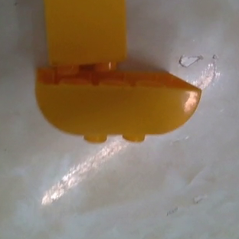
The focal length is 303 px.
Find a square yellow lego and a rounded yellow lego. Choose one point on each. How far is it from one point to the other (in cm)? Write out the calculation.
Square yellow lego: at (84, 14), depth ≈ 11.6 cm
Rounded yellow lego: at (116, 103), depth ≈ 11.1 cm
Difference in the image plane ≈ 3.6 cm
Depth difference = 11.6 - 11.1 = 0.5 cm
Total distance = √(difference in the image plane² + depth difference²) = √(3.6² + 0.5²) = 3.6 cm
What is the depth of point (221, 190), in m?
0.174
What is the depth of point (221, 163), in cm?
17.0
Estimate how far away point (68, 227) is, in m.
0.155
